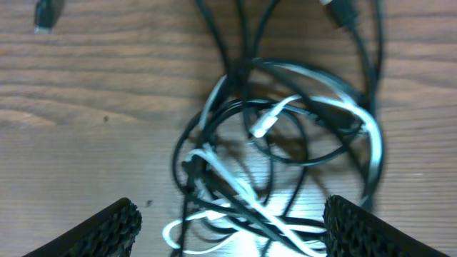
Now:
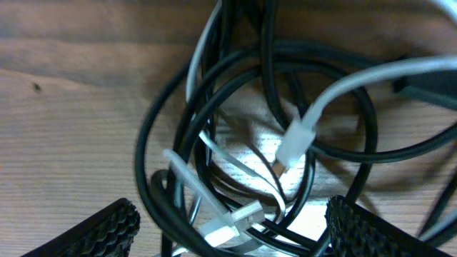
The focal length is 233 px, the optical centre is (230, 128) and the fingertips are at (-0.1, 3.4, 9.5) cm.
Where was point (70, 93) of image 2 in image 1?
[127, 123]
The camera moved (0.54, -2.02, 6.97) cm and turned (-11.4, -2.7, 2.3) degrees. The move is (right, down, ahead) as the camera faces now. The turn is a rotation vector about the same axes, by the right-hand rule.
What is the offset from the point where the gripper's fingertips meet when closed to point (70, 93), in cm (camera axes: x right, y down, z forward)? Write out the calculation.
Match in image 1: (127, 123)
Lens distortion: small
With the camera's turn undone = (127, 123) rotated by (11.4, 2.7, -2.3) degrees = (137, 80)
Parallax in x = 137 - 70 = 67 px
Pixels from centre = 137 - 230 = -93 px
Depth = (focal length * move right - pixels from centre * move ahead) / parallax = (233 * 0.54 - (-93) * 6.97) / 67 = (125.82 - (-648.21)) / 67 = 774.03 / 67 = 11.6 cm
Right of the camera = (x - centre x) * depth / focal length = (70 - 230) * 11.6 / 233 = -8.0 cm
Down from the camera = (y - centre y) * depth / focal length = (93 - 128) * 11.6 / 233 = -1.7 cm
Offset = (right, down, depth) - fingertips = (-8.0, -1.7, 11.6) - (-0.1, 3.4, 9.5) = (-7.9, -5.1, 2.1) cm
Would the fingertips close on that exact spot? no
